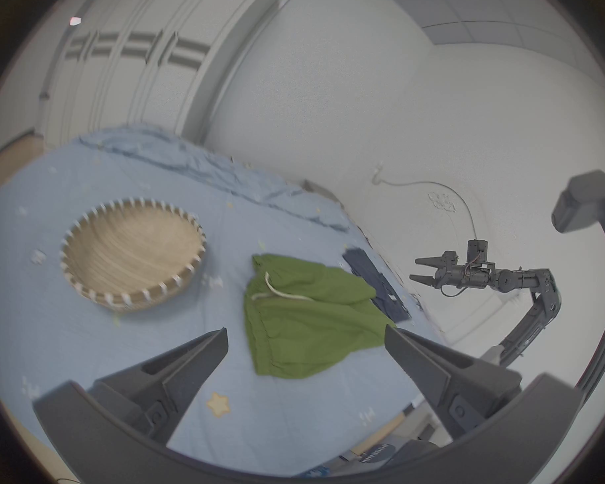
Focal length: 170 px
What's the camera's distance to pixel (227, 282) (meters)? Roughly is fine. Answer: 0.37 m
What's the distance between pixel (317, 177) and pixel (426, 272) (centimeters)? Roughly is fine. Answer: 149 cm
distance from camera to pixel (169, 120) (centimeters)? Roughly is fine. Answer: 82 cm
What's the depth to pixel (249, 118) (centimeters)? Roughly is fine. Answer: 136 cm
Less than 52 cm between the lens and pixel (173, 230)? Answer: yes
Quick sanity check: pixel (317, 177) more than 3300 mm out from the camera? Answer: no
